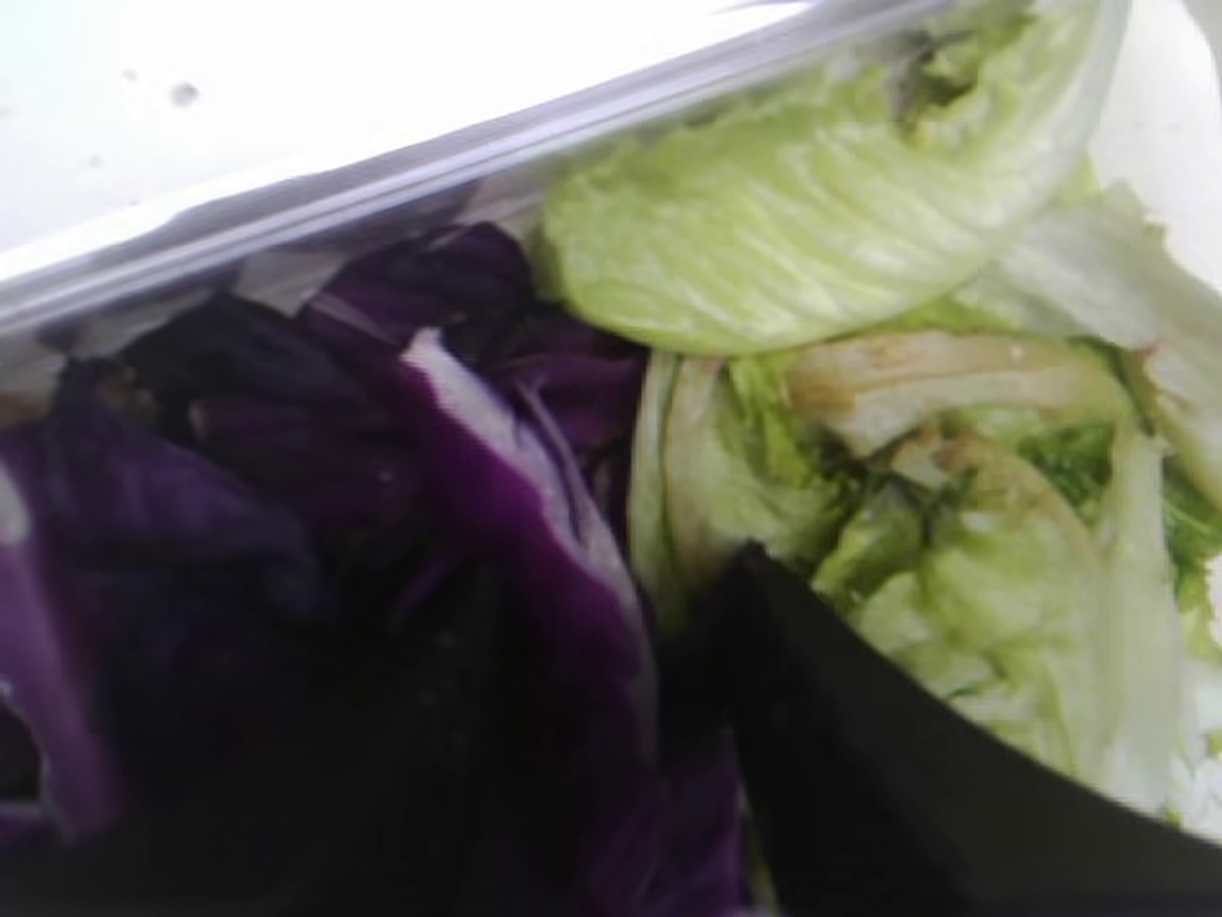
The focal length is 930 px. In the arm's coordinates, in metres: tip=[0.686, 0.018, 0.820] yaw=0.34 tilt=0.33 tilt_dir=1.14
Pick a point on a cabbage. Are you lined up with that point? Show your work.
Cabbage: pixel (497, 497)
Where the gripper would land: (620, 631)
Error right in the image ≈ -0.016 m
Error up in the image ≈ 0.018 m
Image right, in the arm's axes = (cos(yaw), sin(yaw)) = (cos(0.34), sin(0.34)) = (0.943, 0.333)
Image up, in the arm's axes = (-sin(yaw), cos(yaw)) = (-0.333, 0.943)
Move = error right × image right + error up × image up = -0.016 × (0.943, 0.333) + 0.018 × (-0.333, 0.943) = (-0.021, 0.012) m
New position = tip + move = (0.686, 0.018) + (-0.021, 0.012) = (0.665, 0.030) m
Length of the move = √((-0.021)² + 0.012²) = 0.024 m
Lined up (within 0.02 m)? 0.024 ≥ 0.02, so no
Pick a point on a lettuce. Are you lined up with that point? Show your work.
Lettuce: pixel (821, 251)
Where the gripper would land: (620, 631)
Error right in the image ≈ 0.024 m
Error up in the image ≈ 0.048 m
Image right, in the arm's axes = (cos(yaw), sin(yaw)) = (cos(0.34), sin(0.34)) = (0.943, 0.333)
Image up, in the arm's axes = (-sin(yaw), cos(yaw)) = (-0.333, 0.943)
Move = error right × image right + error up × image up = 0.024 × (0.943, 0.333) + 0.048 × (-0.333, 0.943) = (0.007, 0.053) m
New position = tip + move = (0.686, 0.018) + (0.007, 0.053) = (0.693, 0.071) m
Length of the move = √(0.007² + 0.053²) = 0.053 m
Lined up (within 0.02 m)? 0.053 ≥ 0.02, so no
